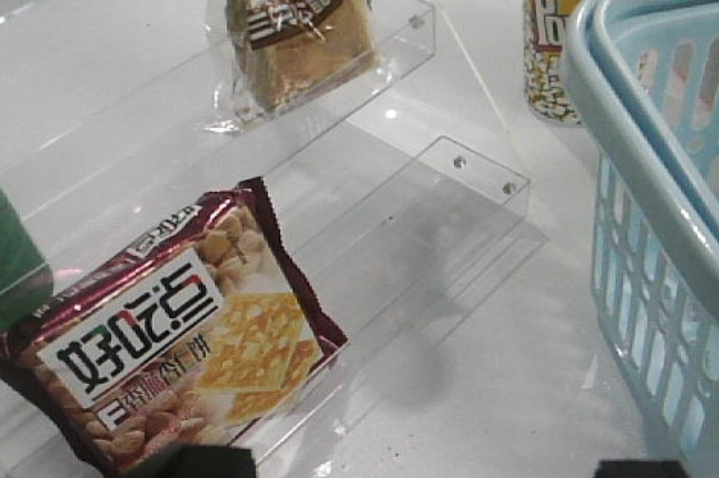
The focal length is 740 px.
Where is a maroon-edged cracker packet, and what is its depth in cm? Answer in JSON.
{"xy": [194, 335], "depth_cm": 35.6}
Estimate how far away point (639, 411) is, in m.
0.422
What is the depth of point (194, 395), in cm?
36.6
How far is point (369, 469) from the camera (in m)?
0.408
